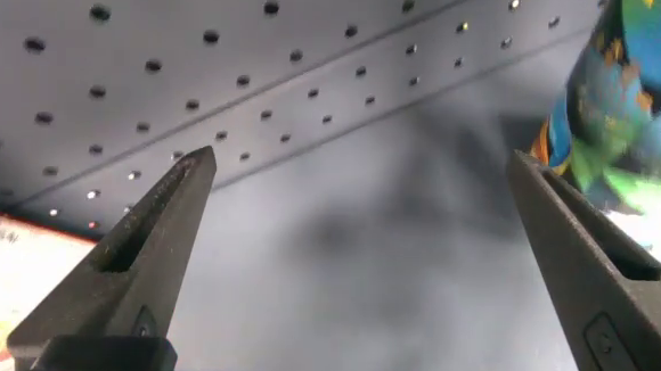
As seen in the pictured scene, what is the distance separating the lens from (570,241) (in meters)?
0.089

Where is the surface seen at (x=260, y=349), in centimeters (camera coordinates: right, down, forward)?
(-3.3, 7.7, 17.6)

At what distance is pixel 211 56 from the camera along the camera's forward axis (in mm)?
144

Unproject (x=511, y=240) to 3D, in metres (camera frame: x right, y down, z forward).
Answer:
(0.080, 0.024, 0.167)

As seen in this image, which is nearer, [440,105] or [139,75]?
[139,75]

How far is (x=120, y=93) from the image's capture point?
14.6 cm

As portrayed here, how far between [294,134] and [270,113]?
2.2cm

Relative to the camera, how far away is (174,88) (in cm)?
15.1

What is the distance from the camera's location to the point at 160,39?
13.2 cm

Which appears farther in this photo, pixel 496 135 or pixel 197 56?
pixel 496 135

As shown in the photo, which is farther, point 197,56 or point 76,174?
point 76,174

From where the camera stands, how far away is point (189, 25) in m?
0.131

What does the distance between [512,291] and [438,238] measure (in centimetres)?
3.8

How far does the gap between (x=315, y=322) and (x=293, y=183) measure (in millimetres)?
73

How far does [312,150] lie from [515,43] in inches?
4.56

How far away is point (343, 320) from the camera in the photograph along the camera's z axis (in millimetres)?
172

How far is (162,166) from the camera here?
188 mm

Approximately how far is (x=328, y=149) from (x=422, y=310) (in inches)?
3.77

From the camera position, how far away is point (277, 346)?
0.573 feet

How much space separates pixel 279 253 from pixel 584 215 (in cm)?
13.7

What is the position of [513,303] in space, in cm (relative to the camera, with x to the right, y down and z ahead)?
(7.7, 4.9, 15.7)
